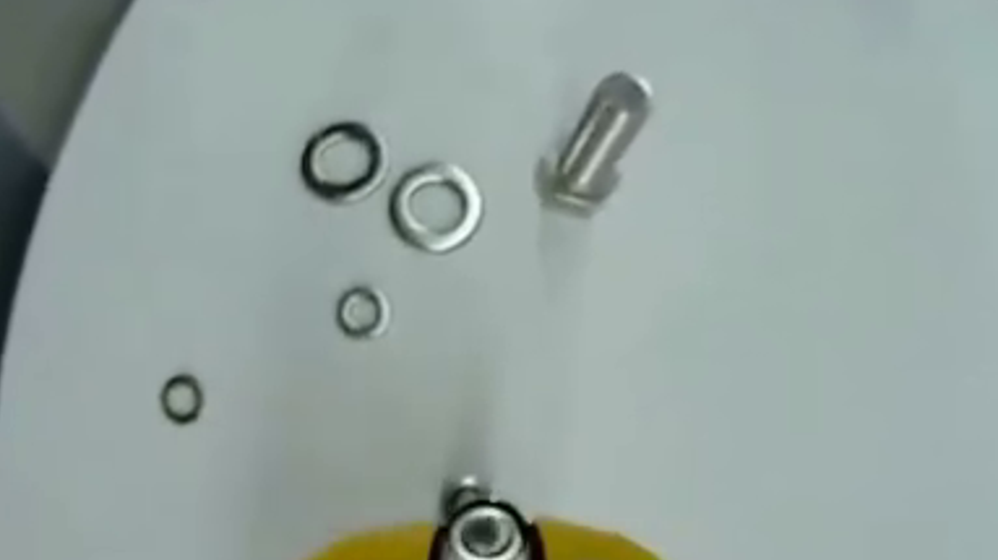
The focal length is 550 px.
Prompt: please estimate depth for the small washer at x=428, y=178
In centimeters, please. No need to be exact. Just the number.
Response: 22

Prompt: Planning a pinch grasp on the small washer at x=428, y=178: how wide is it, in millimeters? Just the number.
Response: 34

